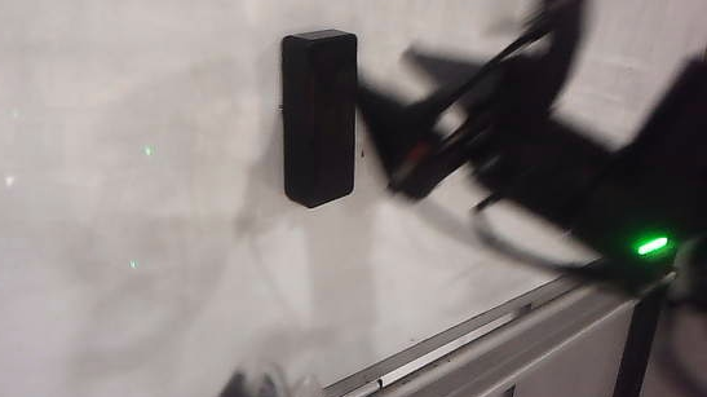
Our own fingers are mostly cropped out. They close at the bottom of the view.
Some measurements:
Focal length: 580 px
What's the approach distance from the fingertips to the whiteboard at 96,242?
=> 22.7 centimetres
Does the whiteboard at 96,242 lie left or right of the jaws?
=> left
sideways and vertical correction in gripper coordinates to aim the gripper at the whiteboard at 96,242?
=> left by 12.2 centimetres, down by 14.4 centimetres
